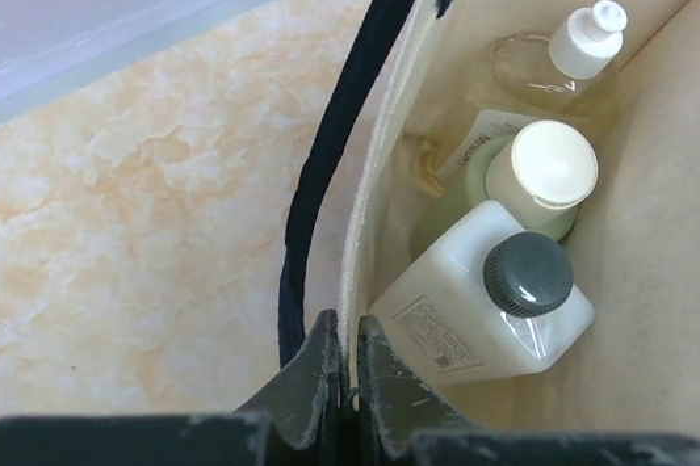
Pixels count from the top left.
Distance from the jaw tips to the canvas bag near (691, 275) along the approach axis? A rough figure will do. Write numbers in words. five centimetres
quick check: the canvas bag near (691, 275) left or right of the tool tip right
